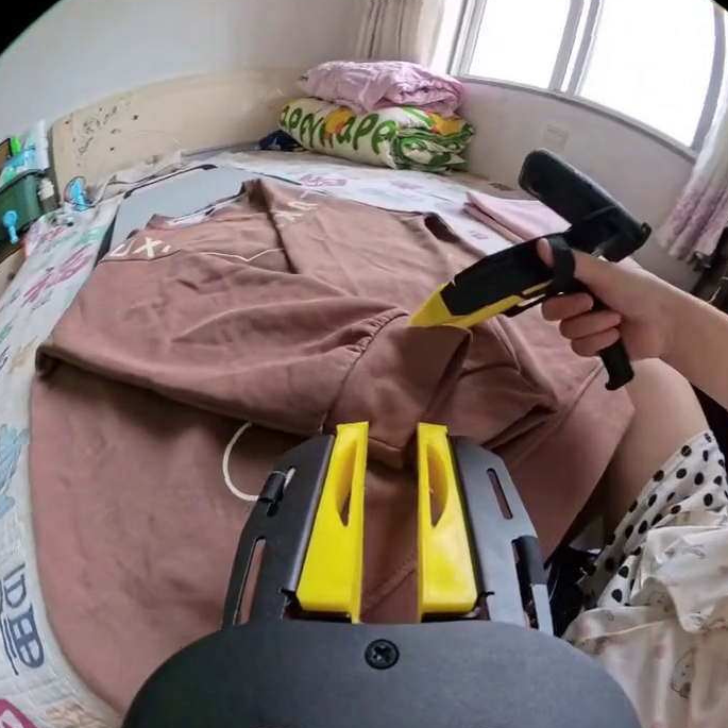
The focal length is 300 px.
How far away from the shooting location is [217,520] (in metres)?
0.132

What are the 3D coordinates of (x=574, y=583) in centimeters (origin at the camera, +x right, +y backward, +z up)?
(24.3, -22.4, -24.3)

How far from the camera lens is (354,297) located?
242mm

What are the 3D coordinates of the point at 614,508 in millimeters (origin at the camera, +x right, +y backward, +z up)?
(295, -243, -156)

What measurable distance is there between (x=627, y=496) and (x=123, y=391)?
1.646 ft

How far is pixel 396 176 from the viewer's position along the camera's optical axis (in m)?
0.903

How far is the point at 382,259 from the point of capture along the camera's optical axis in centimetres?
32.8

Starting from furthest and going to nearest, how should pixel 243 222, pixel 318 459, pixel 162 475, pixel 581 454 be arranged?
pixel 243 222
pixel 581 454
pixel 162 475
pixel 318 459

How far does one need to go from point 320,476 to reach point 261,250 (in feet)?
1.098

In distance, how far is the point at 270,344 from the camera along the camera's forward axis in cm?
21.9

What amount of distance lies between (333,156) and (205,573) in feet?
4.870

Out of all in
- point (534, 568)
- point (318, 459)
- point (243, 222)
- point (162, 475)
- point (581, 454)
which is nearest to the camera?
point (534, 568)

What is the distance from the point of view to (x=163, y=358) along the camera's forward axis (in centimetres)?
21.5

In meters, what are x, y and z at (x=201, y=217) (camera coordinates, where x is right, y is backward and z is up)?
(-0.290, -0.470, 0.272)

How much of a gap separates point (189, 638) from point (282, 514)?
103 mm

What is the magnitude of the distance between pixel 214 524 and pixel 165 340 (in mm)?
172

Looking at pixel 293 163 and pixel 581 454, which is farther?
pixel 293 163

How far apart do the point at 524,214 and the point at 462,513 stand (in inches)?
27.91

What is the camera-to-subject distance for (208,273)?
12.11 inches

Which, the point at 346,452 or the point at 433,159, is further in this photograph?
the point at 433,159

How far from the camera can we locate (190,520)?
0.129 meters

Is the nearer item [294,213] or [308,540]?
[308,540]

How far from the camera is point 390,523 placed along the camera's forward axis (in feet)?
0.444
